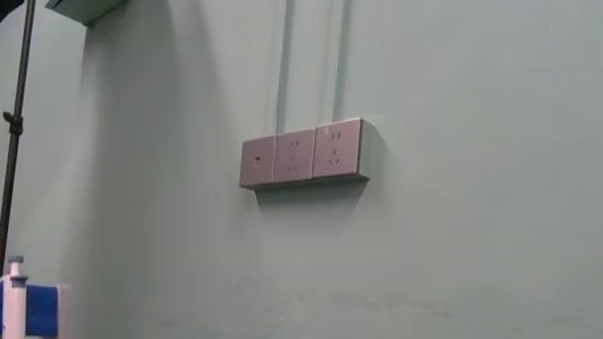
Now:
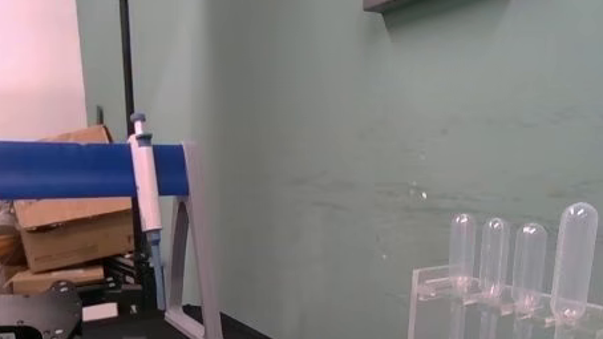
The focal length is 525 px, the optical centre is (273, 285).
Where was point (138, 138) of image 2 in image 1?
[13, 279]
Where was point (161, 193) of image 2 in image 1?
[28, 333]
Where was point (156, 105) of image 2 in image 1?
[29, 226]
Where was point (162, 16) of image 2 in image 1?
[50, 149]
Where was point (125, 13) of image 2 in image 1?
[14, 148]
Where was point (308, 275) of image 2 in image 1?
out of view
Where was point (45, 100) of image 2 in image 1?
out of view
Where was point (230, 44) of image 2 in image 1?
[114, 187]
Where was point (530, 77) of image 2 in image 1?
[371, 266]
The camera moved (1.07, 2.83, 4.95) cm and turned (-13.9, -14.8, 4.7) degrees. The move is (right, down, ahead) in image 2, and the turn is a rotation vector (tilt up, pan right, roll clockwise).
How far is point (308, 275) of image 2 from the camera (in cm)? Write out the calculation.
Same point in image 1: out of view, so can't triangulate
Estimated depth ≈ 114.0 cm
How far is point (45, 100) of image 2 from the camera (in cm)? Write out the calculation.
Same point in image 1: out of view, so can't triangulate
Estimated depth ≈ 247.4 cm
